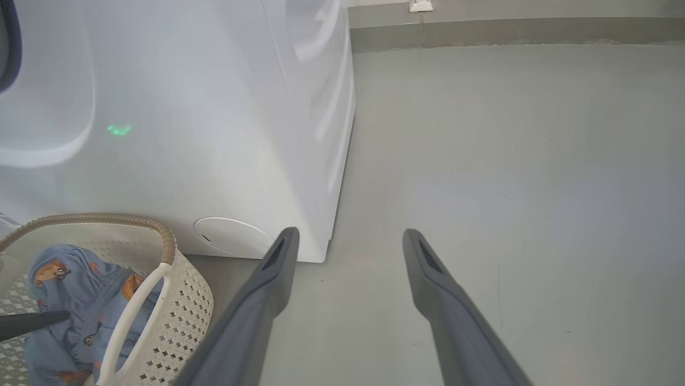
The spot at column 519, row 45 is how far from the camera in centimetres? Digits only. Answer: 74.3
Identify the one closer to the camera: the spot at column 281, row 105 or the spot at column 158, row 52. Answer: spot at column 158, row 52
Could you check which is nearer to the camera, the spot at column 301, row 292 or the spot at column 511, row 150? Answer: spot at column 301, row 292
Find the depth of the spot at column 494, row 156. I need it in centimetres. Digits only. Answer: 47.6
How far away does the spot at column 175, row 230 sit from the point where this was shot in centimetres? Digits only. Answer: 33.7
